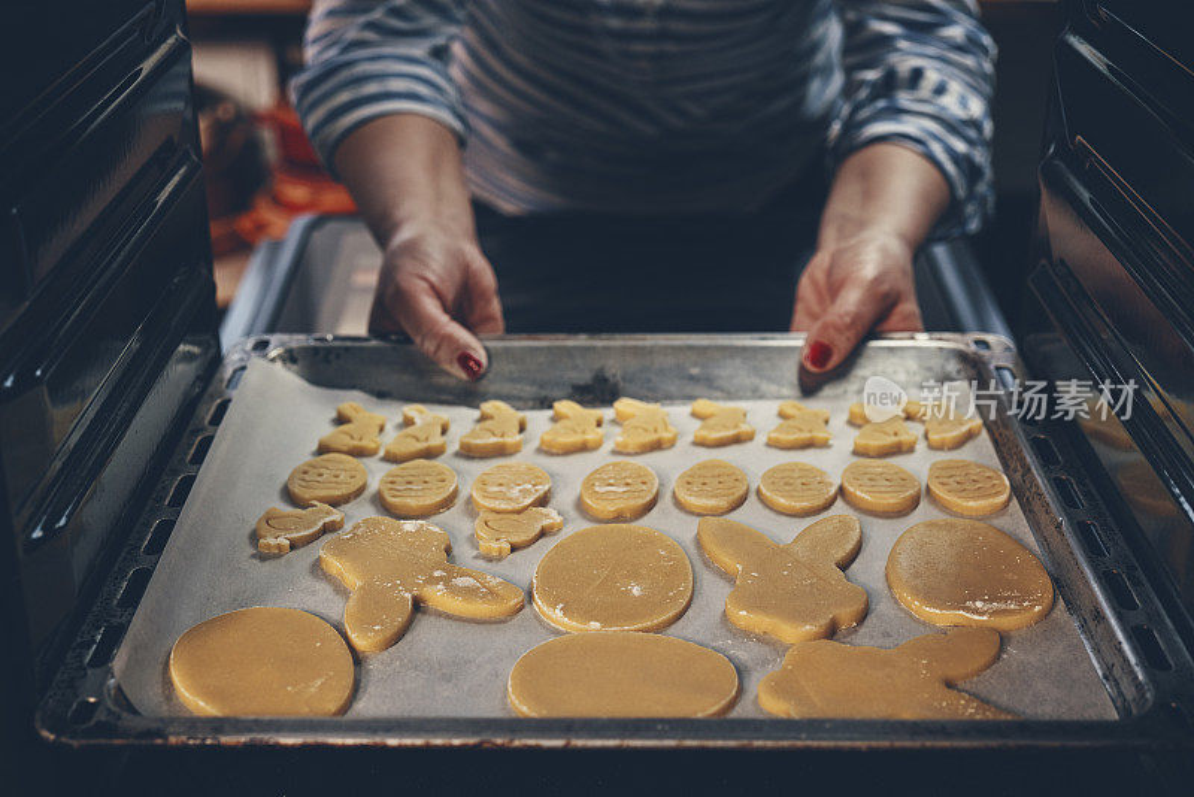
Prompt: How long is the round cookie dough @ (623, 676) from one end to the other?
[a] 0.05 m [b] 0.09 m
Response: [b]

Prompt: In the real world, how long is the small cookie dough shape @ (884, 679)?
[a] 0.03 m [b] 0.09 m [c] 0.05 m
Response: [b]

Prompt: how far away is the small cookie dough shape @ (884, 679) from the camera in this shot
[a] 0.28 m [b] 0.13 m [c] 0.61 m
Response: [c]

